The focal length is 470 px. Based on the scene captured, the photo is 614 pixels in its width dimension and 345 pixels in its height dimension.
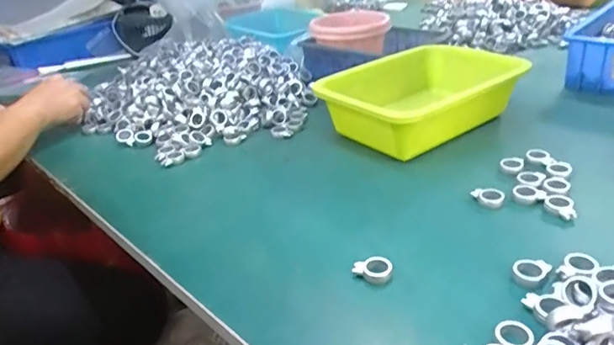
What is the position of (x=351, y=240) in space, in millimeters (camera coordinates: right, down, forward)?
(45, 67, 468)

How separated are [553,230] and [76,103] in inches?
28.34

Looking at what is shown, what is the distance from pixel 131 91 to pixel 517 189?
623 mm

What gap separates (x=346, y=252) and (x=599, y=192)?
27.7 cm

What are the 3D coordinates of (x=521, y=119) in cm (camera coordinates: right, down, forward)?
(30.2, -7.4, 66.4)

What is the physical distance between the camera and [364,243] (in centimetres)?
46.4

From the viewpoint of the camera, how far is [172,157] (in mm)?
663

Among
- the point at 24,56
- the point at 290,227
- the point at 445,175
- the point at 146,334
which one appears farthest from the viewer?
the point at 24,56

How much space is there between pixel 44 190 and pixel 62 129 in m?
0.23

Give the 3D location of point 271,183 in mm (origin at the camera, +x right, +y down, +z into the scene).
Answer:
(-42, 12, 557)

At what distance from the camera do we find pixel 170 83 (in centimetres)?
77.0

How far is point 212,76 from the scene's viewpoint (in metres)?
0.77

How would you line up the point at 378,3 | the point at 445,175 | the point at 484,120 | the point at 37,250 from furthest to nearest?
the point at 378,3, the point at 37,250, the point at 484,120, the point at 445,175

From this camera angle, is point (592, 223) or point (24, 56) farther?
point (24, 56)

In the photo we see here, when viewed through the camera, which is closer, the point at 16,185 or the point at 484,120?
the point at 484,120

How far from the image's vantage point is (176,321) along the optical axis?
2.787 feet

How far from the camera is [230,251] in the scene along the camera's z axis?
44.8 centimetres

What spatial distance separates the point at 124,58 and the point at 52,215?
40.6cm

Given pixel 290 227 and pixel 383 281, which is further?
pixel 290 227

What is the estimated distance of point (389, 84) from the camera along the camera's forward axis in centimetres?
75.2

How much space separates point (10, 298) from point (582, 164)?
31.09 inches

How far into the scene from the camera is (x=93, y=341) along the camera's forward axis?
800 millimetres

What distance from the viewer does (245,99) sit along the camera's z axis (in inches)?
30.27
